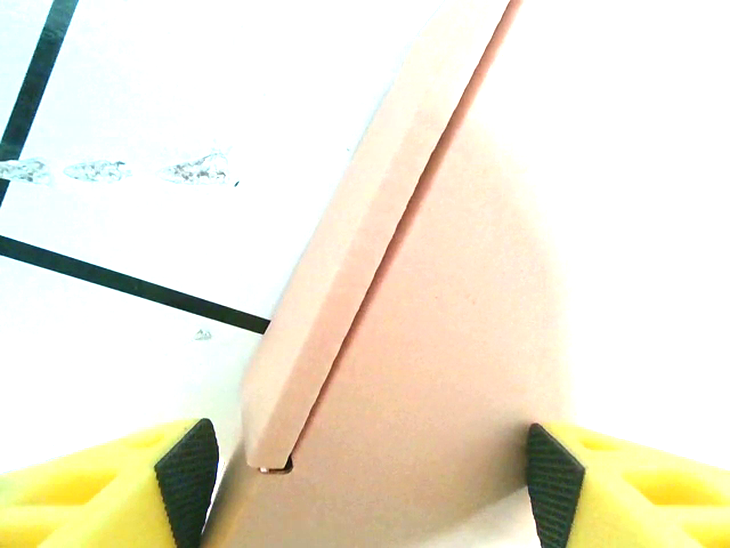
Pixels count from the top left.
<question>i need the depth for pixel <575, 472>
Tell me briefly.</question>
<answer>Along the camera's viewing axis, pixel <575, 472> is 0.072 m out.</answer>
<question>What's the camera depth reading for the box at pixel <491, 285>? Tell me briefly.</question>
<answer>Relative to the camera, the box at pixel <491, 285> sits at a depth of 0.083 m.</answer>
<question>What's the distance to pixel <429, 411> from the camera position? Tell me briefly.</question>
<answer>Along the camera's viewing axis, pixel <429, 411> is 0.082 m out.</answer>
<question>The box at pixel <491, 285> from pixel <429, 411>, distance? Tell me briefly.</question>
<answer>The box at pixel <491, 285> and pixel <429, 411> sit about 0.026 m from each other.</answer>
